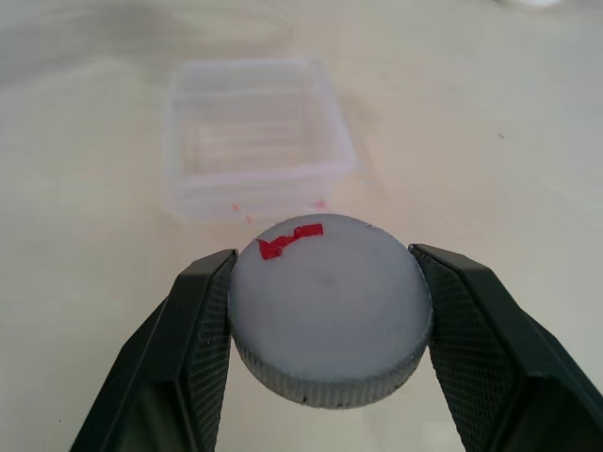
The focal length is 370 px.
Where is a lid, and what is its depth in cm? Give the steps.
Pixel: (330, 307)
Endpoints: (227, 304), (431, 317)
Apparent size = √((431 - 227)² + (317 - 304)²) = 204 px
True size ≈ 4.6 cm
Depth = focal length · true size / apparent size = 370 · 4.6 / 204 = 8.3 cm
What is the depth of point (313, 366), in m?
0.073
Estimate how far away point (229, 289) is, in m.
0.088
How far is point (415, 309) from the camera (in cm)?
8.2
